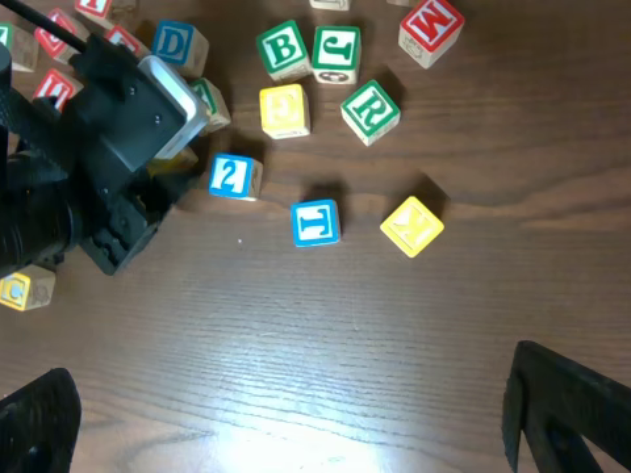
Can you confirm whether the blue-lettered cube @ (316,225) is wider than 7 centimeters?
Answer: no
in this photo, which way does the blue-lettered cube @ (316,225) have to slide to end up at the yellow cube @ (412,225): right or left?
Answer: right
For the yellow-faced wooden cube @ (284,103), the stationary target, which direction must the yellow cube @ (412,225) be moved horizontally in the image?
Answer: left
Determine whether the yellow-faced wooden cube @ (284,103) is down or up from the blue-lettered cube @ (316,225) in the image.
Answer: up
Given a 2 centimeters finger opening, is the yellow cube @ (412,225) too wide?
Answer: yes
In image coordinates, must the yellow cube @ (412,225) move up or down to reach the yellow-faced wooden cube @ (284,103)?
Answer: up
Should the blue-lettered cube @ (316,225) go down or up in the frame in order to reach the wooden block @ (368,109)?
Answer: up
